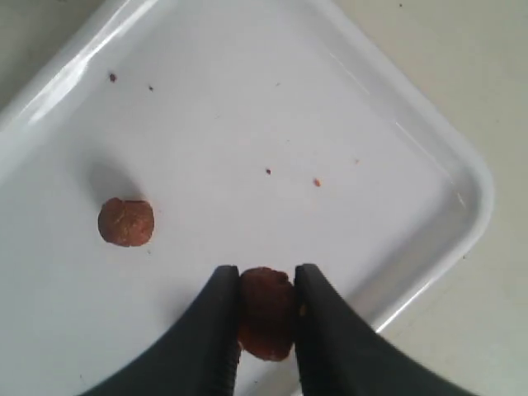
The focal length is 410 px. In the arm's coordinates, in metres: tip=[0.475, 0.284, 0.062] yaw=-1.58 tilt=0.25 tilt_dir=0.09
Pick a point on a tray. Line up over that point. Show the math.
Tray: at (232, 90)
Going straight down, the gripper lands at: (267, 296)
Gap right in the picture ~ -0.018 m
Gap up in the picture ~ 0.069 m
Picture right, in the arm's axes = (cos(yaw), sin(yaw)) = (cos(-1.58), sin(-1.58)) = (-0.009, -1.000)
Picture up, in the arm's axes = (-sin(yaw), cos(yaw)) = (1.000, -0.009)
Move = gap right * picture right + gap up * picture up = -0.018 * (-0.009, -1.000) + 0.069 * (1.000, -0.009) = (0.069, 0.017) m
New position = tip + move = (0.475, 0.284) + (0.069, 0.017) = (0.544, 0.301) m
Length of the move = sqrt(0.069**2 + 0.017**2) = 0.071 m
Lined up before moving (within 0.02 m)? 0.071 >= 0.02, so no
